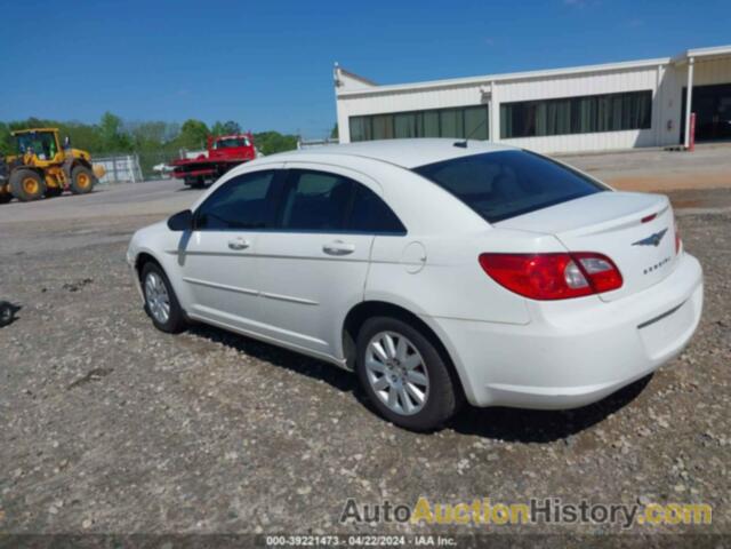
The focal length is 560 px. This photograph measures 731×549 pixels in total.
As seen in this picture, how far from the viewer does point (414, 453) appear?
3.07 metres

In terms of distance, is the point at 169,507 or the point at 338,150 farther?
the point at 338,150

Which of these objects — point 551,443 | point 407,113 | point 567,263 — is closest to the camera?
point 567,263

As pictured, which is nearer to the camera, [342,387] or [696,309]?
[696,309]

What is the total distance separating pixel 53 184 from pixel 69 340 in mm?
25756

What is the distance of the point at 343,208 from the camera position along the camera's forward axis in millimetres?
3432

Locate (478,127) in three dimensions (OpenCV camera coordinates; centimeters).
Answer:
(603, -787, 2991)

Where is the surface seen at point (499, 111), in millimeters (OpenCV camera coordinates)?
(7076, -8581, 29422)

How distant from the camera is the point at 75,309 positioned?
6.52 m

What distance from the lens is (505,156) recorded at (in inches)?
145

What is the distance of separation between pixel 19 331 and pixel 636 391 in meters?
5.85

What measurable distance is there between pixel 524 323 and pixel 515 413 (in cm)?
102

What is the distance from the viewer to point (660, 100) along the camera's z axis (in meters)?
27.7

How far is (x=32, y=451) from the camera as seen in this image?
11.3 ft

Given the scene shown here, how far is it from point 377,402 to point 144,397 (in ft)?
5.91

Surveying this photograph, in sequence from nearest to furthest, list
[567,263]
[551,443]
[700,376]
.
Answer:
[567,263] → [551,443] → [700,376]

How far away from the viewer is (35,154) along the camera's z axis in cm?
2655

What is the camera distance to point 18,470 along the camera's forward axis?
324 cm

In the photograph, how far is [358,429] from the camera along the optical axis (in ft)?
11.0

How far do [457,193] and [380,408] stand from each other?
1.36m

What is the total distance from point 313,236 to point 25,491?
2138mm

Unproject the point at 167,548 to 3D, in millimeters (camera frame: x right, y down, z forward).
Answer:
(-900, 1243, 2535)

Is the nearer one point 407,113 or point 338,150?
point 338,150
